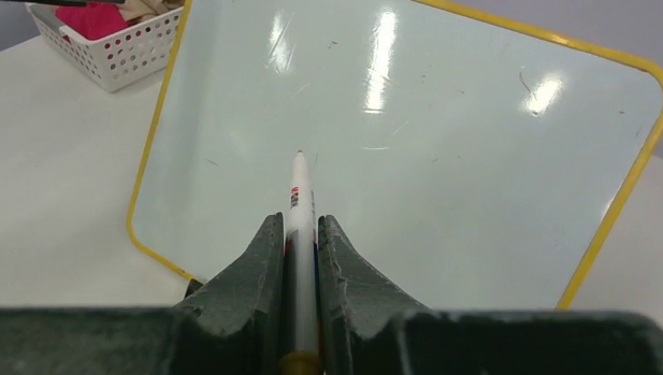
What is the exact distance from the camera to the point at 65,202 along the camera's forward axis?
18.91 inches

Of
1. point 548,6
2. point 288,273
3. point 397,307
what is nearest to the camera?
point 397,307

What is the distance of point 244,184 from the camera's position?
37.4cm

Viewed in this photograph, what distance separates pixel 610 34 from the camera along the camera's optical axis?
56.9 cm

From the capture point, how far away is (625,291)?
46.6cm

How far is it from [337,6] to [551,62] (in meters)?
0.146

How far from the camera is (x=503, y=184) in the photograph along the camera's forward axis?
30.5 centimetres

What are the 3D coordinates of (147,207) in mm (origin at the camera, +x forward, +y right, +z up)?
(412, -166, -18)

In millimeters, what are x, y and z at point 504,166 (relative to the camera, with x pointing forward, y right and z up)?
(303, 111, 14)

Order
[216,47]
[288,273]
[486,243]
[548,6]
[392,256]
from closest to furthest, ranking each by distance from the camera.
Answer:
[288,273]
[486,243]
[392,256]
[216,47]
[548,6]

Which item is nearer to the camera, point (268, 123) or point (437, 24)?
point (437, 24)

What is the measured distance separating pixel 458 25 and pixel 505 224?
0.436 ft

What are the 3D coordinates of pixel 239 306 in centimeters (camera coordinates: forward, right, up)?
(7.7, -1.5, -2.0)

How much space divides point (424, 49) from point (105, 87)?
46.2cm

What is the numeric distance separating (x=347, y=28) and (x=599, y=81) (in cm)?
16.3

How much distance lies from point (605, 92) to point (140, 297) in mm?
395

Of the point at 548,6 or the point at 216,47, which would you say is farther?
the point at 548,6

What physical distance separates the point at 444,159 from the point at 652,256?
325mm

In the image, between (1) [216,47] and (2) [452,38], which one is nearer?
(2) [452,38]

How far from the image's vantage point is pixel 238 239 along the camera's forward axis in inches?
15.04

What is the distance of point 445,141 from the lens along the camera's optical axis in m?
0.314

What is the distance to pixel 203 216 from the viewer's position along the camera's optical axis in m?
0.391

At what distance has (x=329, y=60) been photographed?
336 millimetres
